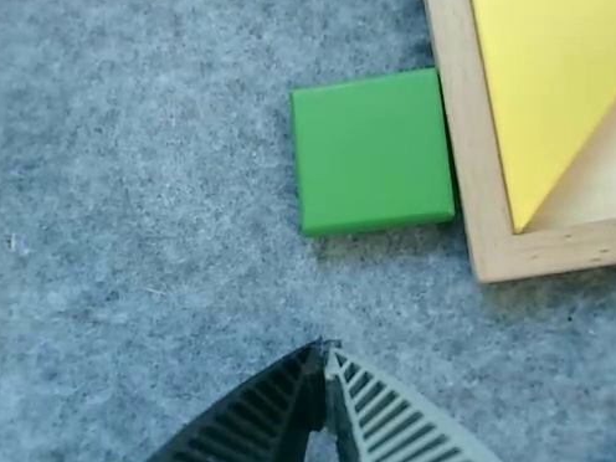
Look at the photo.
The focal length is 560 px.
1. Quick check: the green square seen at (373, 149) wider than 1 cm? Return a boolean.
True
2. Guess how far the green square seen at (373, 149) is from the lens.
Somewhere near 12.3 cm.
